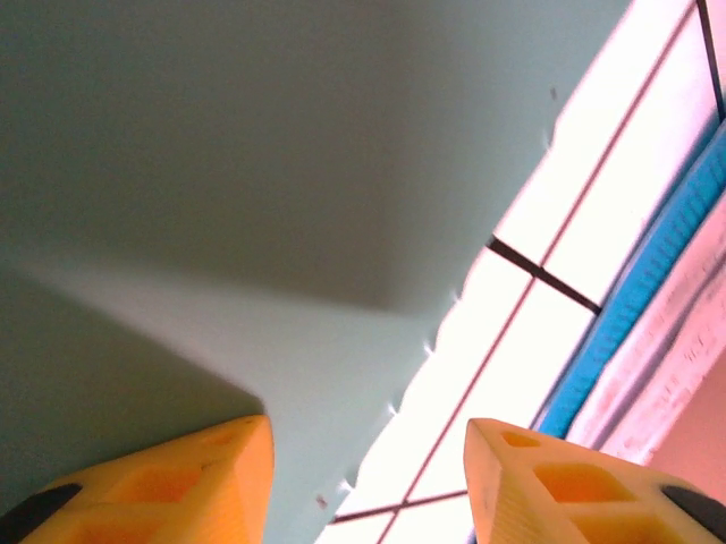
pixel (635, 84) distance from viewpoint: 14.0 centimeters
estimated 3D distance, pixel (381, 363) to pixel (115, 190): 7.7 centimeters
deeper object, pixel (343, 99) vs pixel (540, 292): Pixel (540, 292)
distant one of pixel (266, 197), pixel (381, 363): Pixel (381, 363)
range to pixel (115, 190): 6.0 centimeters
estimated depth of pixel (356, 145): 8.3 centimeters
